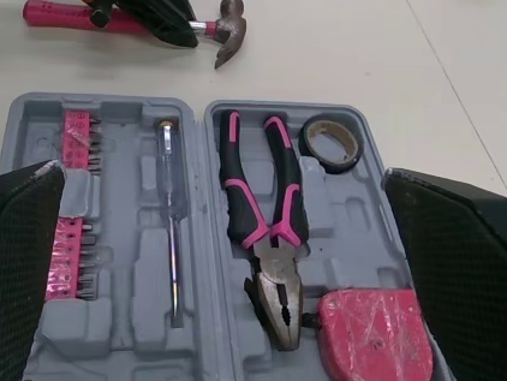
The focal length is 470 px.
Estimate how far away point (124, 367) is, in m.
0.236
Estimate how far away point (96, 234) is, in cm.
26.9
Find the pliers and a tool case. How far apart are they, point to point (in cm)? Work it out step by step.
Pliers: pixel (275, 290), depth ≈ 25.5 cm
Tool case: pixel (109, 365), depth ≈ 23.5 cm
Offset across the image ≈ 9.2 cm
Depth offset = 25.5 − 23.5 = 2.0 cm
Straight-line distance = √(offset across the image² + depth offset²) = √(9.2² + 2.0²) = 9.4 cm
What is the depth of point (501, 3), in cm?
49.3
